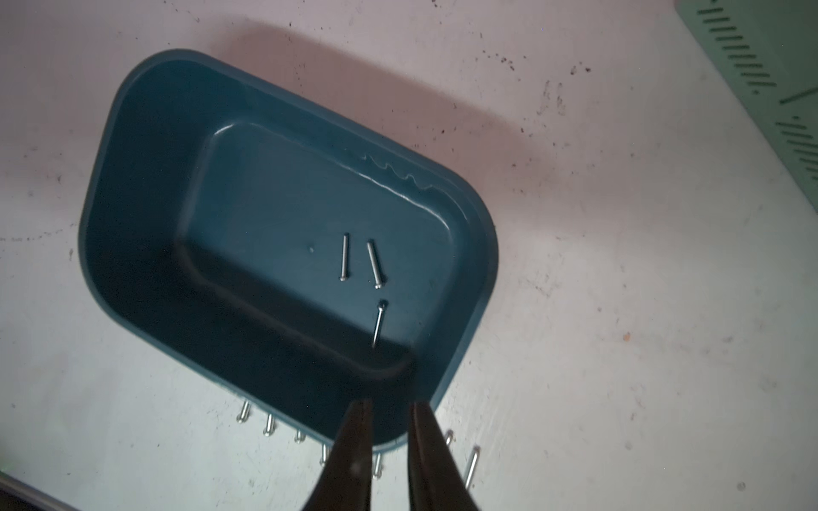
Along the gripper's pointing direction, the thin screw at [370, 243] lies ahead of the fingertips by 14 centimeters.
